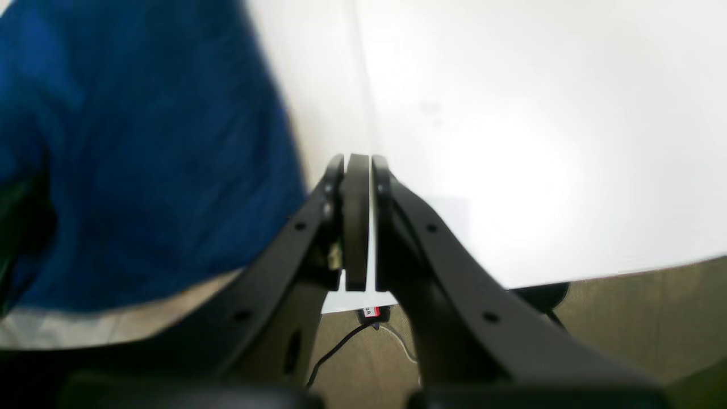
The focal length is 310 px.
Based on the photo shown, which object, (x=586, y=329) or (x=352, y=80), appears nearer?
(x=352, y=80)

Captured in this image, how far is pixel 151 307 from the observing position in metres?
0.247

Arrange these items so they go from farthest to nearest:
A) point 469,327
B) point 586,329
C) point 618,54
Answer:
1. point 586,329
2. point 618,54
3. point 469,327

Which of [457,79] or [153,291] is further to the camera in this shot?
[153,291]

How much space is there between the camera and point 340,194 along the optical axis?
0.312ft

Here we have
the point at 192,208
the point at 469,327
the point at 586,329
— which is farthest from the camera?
the point at 586,329

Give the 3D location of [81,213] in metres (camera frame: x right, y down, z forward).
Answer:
(-0.212, 0.006, 0.231)

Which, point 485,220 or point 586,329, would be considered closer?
point 485,220

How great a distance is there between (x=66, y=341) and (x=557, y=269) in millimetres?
398

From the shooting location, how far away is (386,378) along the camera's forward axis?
107.7 cm

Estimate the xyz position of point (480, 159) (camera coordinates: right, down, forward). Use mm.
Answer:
(69, -27, 185)

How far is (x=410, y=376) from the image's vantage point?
1063mm

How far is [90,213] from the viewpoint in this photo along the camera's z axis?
23.0 centimetres

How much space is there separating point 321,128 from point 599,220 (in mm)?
178

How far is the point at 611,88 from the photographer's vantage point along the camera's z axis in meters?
0.167

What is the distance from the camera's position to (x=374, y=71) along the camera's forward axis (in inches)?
7.04

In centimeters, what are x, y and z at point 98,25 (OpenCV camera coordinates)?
(-16.4, -11.1, 18.9)

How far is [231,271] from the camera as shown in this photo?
22.8cm

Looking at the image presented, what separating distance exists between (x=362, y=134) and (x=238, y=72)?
8.3 cm

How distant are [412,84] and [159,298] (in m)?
0.245

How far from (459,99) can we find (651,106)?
0.338ft

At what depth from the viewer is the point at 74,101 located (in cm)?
20.6

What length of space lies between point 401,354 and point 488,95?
1036mm
